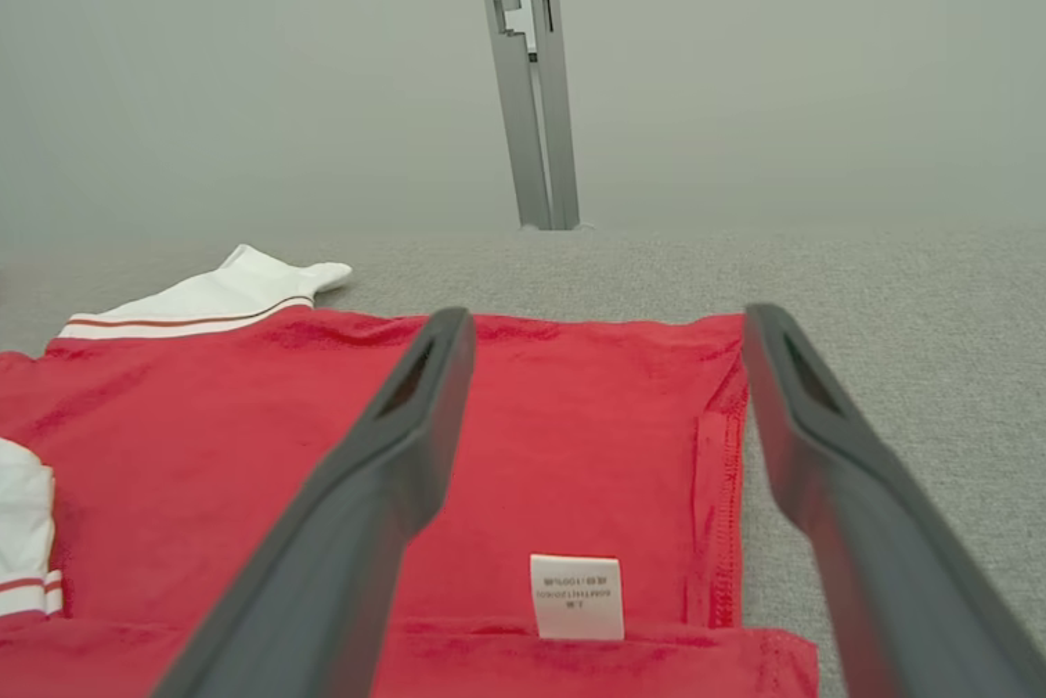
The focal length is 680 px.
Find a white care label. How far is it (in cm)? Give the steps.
Pixel: (574, 583)
Endpoints: (533, 596), (621, 596)
Size in pixels = 621 - 533 = 88 px
Actual size: about 2.6 cm
Depth = focal length * actual size / size in pixels = 680 * 2.6 / 88 = 20.1 cm
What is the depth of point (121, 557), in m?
0.27
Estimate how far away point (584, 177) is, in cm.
80.6
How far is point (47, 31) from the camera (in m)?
0.82
